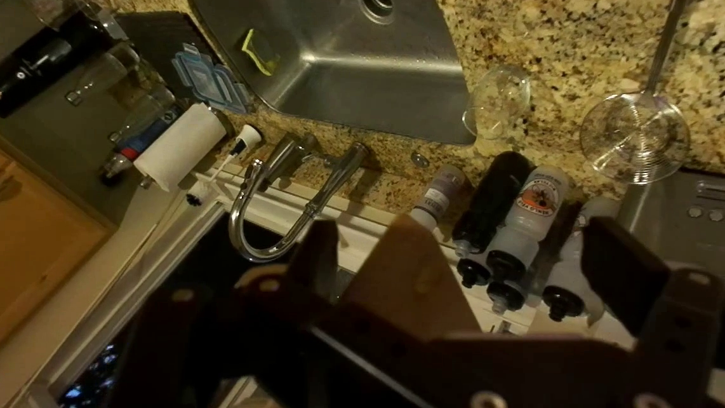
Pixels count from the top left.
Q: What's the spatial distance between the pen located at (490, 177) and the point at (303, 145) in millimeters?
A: Not visible
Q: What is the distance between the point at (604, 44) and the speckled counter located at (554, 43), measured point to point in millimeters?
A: 66
